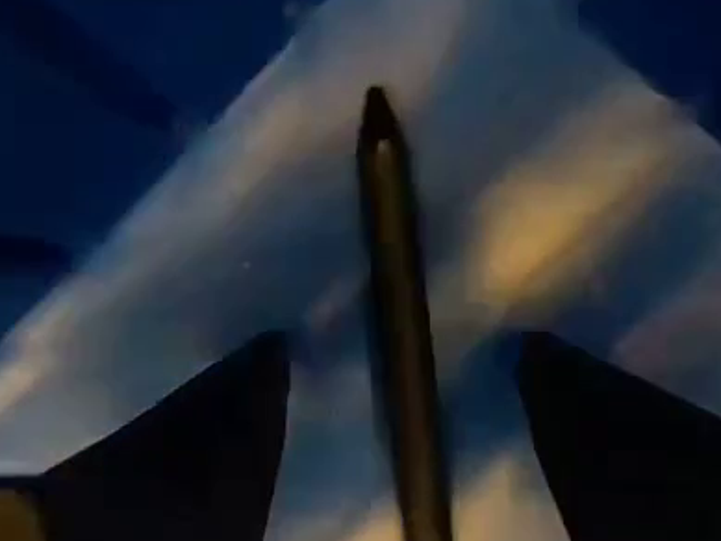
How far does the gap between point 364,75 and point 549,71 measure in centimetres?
3.2

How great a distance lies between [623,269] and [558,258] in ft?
0.037

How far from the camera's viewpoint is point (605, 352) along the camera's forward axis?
10.6 cm

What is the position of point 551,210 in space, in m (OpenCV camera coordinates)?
(0.034, -0.011, 0.105)

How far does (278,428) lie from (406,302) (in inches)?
1.18

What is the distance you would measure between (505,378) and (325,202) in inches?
1.78

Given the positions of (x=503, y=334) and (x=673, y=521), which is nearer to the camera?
(x=673, y=521)

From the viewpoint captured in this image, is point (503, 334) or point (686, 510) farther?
point (503, 334)

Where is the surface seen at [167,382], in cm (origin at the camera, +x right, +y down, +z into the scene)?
(-3.6, 2.1, 11.1)

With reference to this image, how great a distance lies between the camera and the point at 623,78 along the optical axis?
0.330 feet

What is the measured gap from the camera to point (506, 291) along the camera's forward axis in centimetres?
10.7

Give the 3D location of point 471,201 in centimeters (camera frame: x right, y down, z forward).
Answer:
(2.0, -1.2, 10.6)

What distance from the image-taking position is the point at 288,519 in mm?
111

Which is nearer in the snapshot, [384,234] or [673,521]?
[673,521]

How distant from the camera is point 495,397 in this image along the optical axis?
108 mm

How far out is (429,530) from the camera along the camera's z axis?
4.23 inches

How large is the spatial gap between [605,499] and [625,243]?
46 millimetres

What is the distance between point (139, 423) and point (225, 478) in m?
0.012

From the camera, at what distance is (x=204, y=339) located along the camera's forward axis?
11.1cm

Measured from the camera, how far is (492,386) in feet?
0.353

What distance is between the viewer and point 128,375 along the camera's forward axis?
111 millimetres
